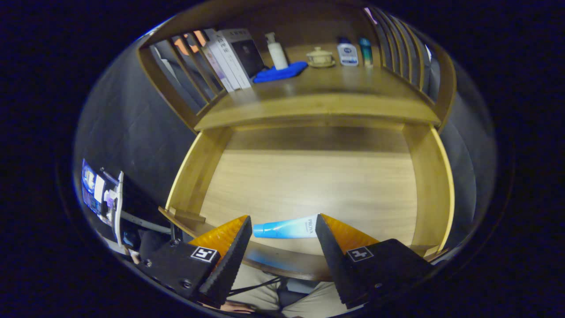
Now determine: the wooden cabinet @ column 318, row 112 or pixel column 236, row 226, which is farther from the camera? The wooden cabinet @ column 318, row 112 is deeper.
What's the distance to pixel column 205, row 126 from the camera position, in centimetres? I'd estimate 28.3 centimetres.
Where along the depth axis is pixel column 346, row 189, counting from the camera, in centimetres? Pixel column 346, row 189 sits about 23.7 centimetres away.
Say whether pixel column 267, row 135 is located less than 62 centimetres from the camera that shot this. yes
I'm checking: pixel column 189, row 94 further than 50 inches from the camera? no
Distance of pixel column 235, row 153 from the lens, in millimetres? Approximately 374 millimetres.
